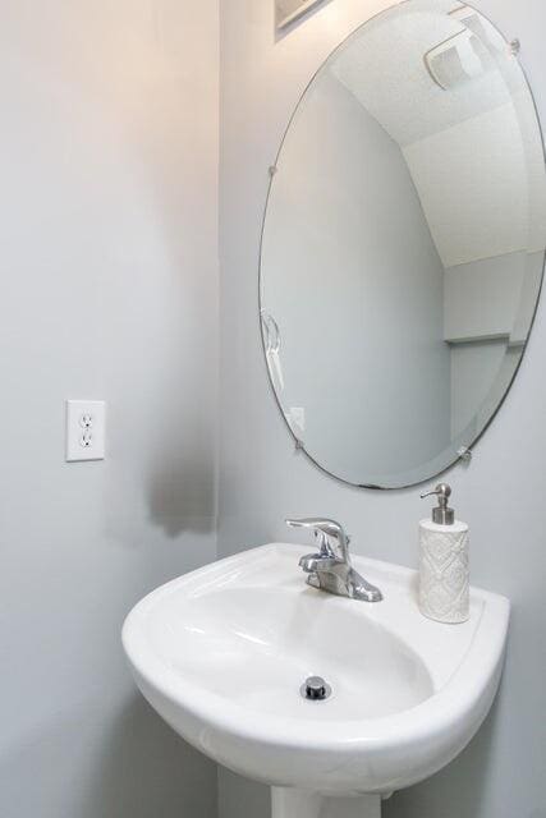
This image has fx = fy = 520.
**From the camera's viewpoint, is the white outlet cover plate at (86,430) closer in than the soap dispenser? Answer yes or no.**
no

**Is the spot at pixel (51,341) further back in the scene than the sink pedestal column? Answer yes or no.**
yes

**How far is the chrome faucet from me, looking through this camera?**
That's 820 millimetres.

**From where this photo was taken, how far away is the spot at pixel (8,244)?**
Around 849 millimetres.

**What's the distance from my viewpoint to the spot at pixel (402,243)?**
907 millimetres or so.

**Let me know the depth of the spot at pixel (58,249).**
That's 906 millimetres.

